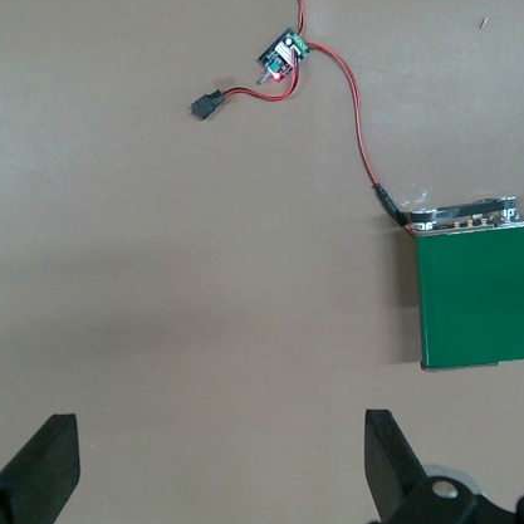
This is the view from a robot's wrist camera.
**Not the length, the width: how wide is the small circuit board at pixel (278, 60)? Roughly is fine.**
Close to 4 centimeters.

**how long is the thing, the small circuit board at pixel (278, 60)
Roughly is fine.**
It comes to about 6 centimeters.

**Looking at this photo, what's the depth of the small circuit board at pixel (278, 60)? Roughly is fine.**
It's roughly 54 centimeters from the lens.

